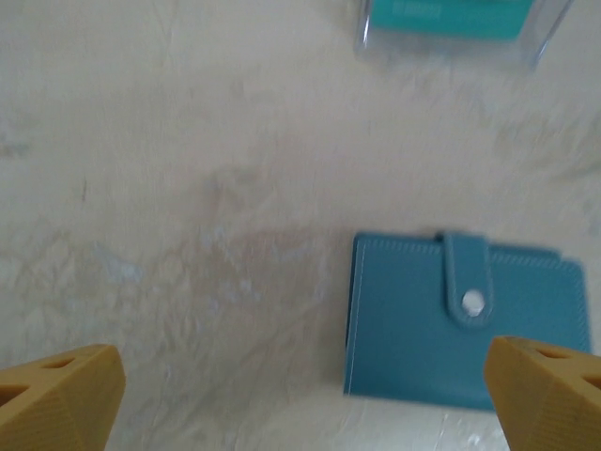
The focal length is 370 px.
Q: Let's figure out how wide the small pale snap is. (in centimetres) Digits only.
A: 1.0
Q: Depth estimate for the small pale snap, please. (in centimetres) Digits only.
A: 16.2
